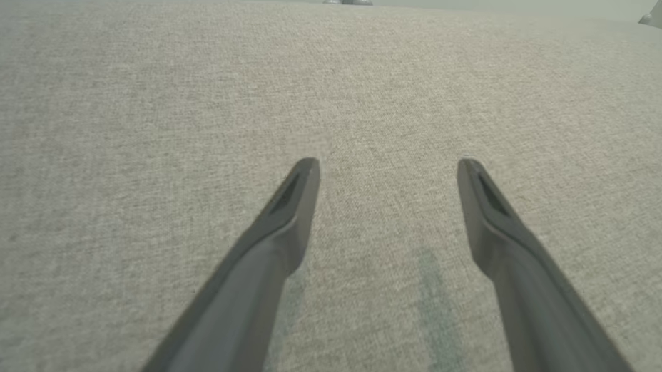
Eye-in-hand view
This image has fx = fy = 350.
Can you tell how far the point at (431, 249) is from the camera? 12.4 cm.
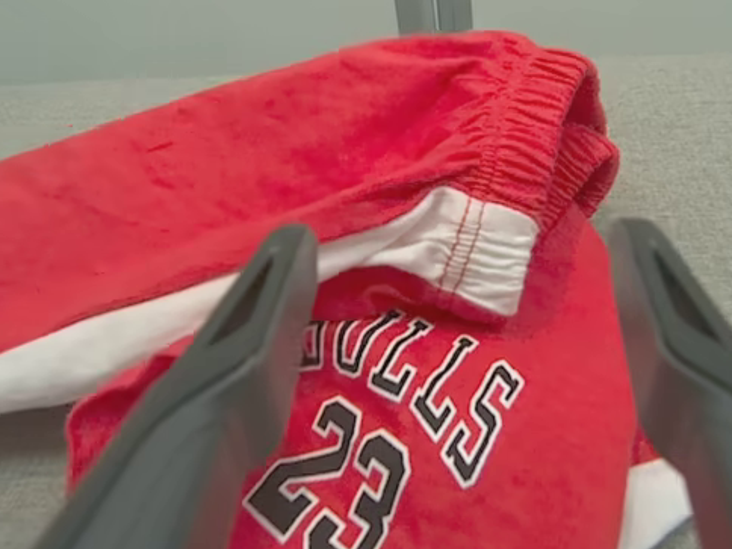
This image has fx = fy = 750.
Can you tell how far the point at (492, 220) is from the camera? 15.9 cm.
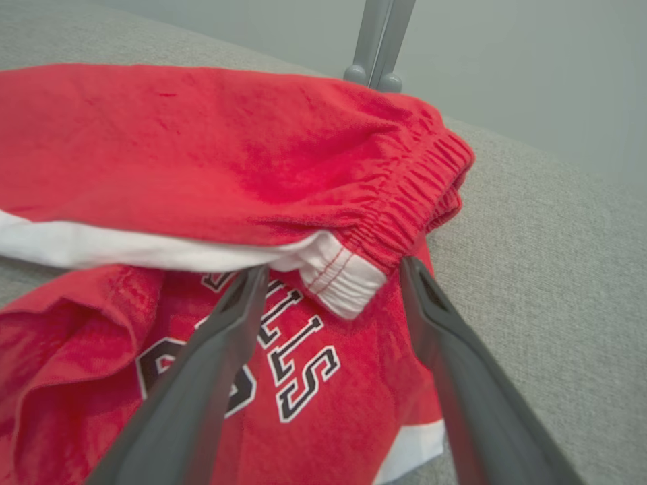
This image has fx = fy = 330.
Can you tell how far the thin grey metal stand at pixel (378, 40) is from the camera? 48.9 cm.
